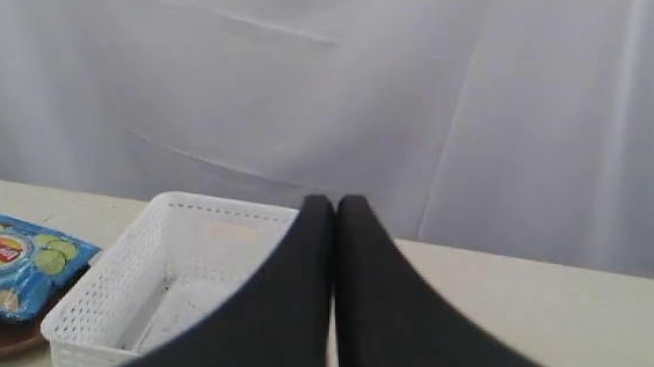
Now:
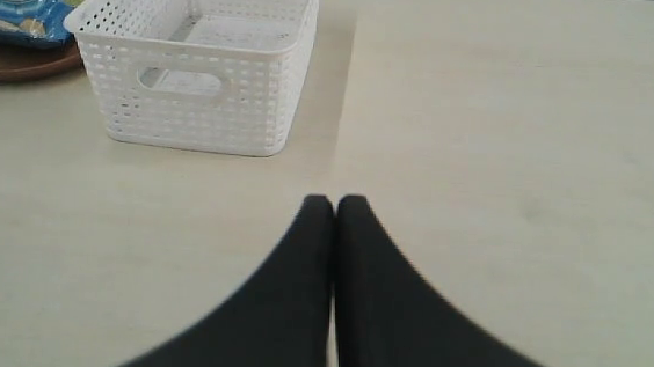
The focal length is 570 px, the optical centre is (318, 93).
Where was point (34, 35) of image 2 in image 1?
[7, 310]
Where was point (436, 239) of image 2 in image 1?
out of view
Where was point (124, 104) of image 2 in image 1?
out of view
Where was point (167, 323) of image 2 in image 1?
out of view
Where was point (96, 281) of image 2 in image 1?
out of view
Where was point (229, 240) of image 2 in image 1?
out of view
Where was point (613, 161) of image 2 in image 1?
out of view
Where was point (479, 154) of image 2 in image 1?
out of view
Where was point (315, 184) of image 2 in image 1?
out of view
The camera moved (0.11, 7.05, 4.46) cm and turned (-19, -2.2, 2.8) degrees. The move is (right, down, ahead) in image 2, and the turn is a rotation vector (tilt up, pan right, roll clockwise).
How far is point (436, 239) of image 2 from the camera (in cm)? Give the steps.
Same point in image 1: out of view, so can't triangulate
Depth ≈ 35.0 cm
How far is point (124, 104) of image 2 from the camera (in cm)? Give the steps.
Same point in image 1: out of view, so can't triangulate
Depth ≈ 38.3 cm
